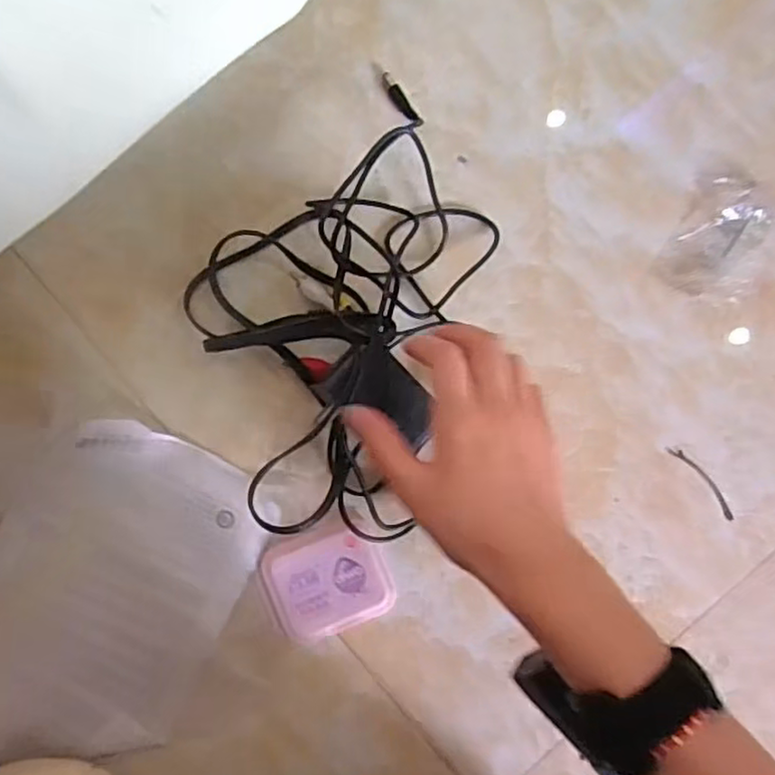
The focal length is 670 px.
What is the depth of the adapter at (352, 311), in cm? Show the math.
Endpoints: (396, 81), (264, 532)
Real size: about 28.5 cm
Apparent size = sqrt((396 - 264)^2 + (532 - 81)^2) = 470 px
Depth = focal length * real size / apparent size = 670 * 28.5 / 470 = 40.6 cm
